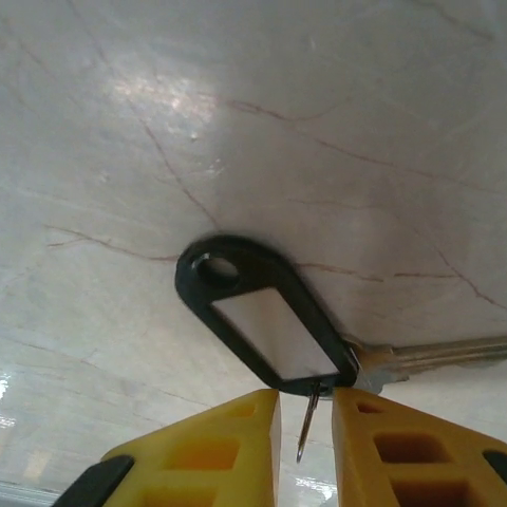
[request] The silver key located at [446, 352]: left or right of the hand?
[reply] right
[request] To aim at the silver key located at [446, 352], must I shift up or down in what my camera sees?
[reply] up
